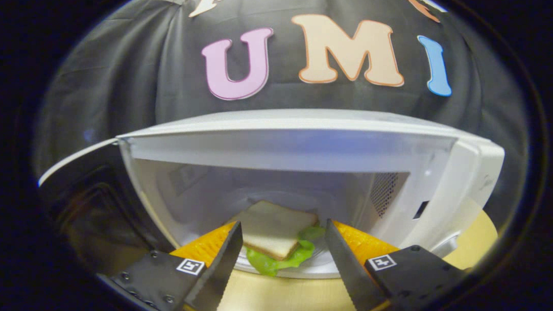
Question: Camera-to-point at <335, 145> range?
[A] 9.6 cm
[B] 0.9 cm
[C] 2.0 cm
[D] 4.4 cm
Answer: [A]

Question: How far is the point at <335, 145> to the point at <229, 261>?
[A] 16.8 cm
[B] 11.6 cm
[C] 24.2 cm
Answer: [B]

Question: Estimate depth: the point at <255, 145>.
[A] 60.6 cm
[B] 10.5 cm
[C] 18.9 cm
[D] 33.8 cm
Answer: [B]

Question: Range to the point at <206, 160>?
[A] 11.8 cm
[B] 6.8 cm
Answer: [A]

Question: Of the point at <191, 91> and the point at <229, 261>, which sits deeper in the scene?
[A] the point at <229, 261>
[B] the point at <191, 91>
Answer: [B]

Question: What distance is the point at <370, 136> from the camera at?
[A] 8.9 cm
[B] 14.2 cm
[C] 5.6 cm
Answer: [A]

